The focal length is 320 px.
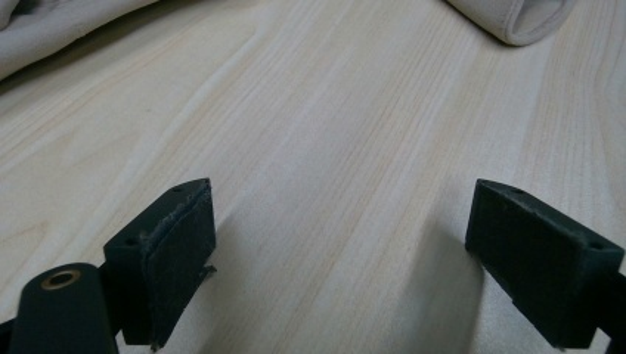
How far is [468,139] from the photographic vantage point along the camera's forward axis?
0.404 ft

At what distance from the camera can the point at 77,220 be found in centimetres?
10.7

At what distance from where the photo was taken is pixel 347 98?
13.2 cm

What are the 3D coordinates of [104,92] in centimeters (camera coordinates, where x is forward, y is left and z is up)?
(13.3, 8.7, 3.5)

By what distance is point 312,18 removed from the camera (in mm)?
156

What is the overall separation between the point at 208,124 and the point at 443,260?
0.098 metres

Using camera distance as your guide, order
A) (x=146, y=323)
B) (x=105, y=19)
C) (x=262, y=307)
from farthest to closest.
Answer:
(x=105, y=19) → (x=262, y=307) → (x=146, y=323)

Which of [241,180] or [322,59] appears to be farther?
[322,59]

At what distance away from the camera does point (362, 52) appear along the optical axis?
0.476 feet

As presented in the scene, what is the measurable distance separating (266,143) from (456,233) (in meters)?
0.074

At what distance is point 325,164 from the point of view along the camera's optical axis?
0.118 m

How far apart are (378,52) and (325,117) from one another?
4.5 cm

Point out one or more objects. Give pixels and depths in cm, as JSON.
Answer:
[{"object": "glove cuff", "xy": [517, 18], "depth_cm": 14.8}]

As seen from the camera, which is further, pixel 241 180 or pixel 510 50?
pixel 510 50

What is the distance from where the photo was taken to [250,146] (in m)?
0.121

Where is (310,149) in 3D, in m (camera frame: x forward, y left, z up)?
(0.121, 0.000, 0.010)

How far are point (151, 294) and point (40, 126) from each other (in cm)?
10.8

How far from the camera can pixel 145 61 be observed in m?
0.142
